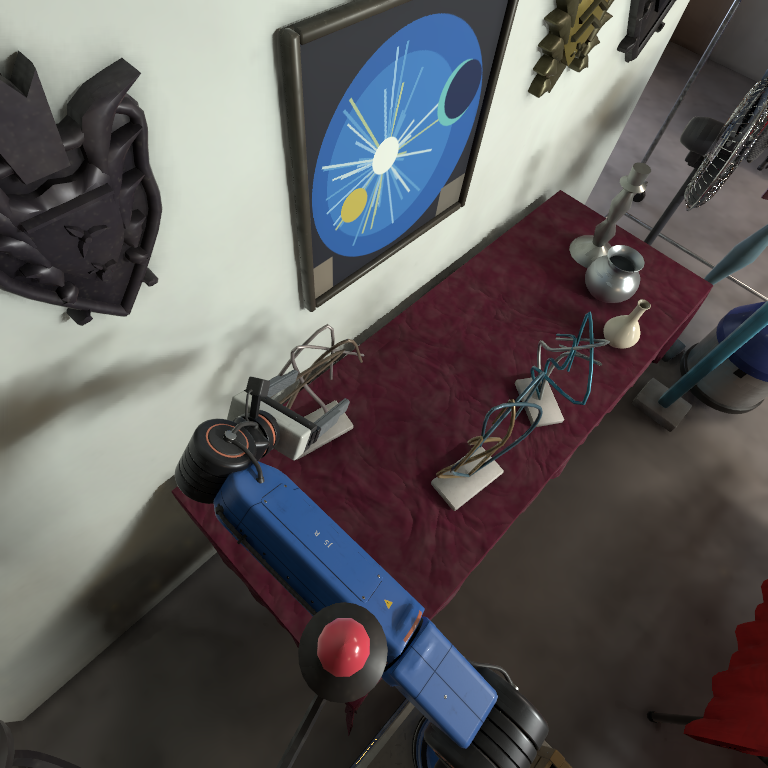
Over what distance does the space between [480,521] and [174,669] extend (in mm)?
1157

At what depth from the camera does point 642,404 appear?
2232mm

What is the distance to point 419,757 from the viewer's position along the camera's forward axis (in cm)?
122.0

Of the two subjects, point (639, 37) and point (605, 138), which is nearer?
point (639, 37)

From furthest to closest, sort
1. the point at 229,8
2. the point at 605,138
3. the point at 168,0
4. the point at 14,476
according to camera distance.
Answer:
the point at 605,138
the point at 14,476
the point at 229,8
the point at 168,0

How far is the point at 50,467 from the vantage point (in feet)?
2.956

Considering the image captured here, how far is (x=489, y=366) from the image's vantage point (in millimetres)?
1449

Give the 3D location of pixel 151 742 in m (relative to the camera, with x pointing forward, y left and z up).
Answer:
(1.527, 0.703, -1.084)

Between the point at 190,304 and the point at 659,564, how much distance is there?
1914 millimetres

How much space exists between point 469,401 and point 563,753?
118.3 cm

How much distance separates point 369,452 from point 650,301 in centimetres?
105.4

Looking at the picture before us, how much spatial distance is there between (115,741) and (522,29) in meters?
2.195

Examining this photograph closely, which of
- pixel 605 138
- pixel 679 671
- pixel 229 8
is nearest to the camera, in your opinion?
pixel 229 8

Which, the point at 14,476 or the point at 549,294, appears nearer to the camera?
the point at 14,476

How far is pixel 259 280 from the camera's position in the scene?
991mm

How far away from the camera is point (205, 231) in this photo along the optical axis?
0.810 m

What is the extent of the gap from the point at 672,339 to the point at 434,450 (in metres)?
1.222

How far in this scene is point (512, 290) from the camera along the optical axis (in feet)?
5.265

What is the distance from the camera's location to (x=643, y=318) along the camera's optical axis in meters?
1.587

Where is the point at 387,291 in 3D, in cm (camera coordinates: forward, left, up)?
(144.9, -1.0, 26.5)

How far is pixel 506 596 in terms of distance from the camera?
181.8 cm

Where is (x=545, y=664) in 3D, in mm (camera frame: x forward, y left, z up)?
(1716, -549, -953)

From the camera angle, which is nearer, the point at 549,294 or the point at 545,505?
the point at 549,294
